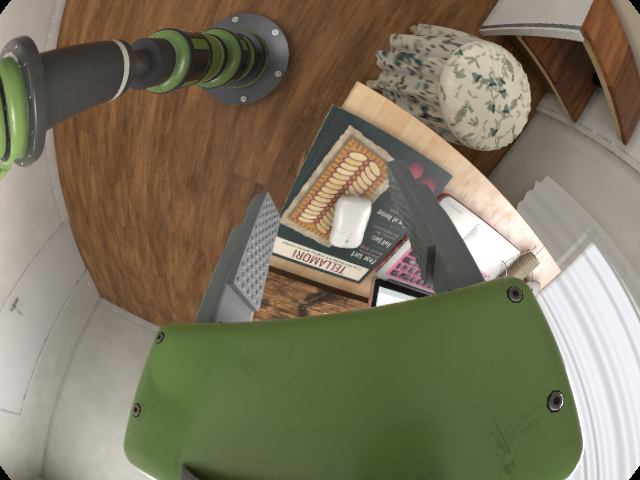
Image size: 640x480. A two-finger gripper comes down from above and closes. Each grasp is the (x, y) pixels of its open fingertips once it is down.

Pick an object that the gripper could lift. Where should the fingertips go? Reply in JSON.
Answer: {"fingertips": [[327, 218], [370, 223]]}

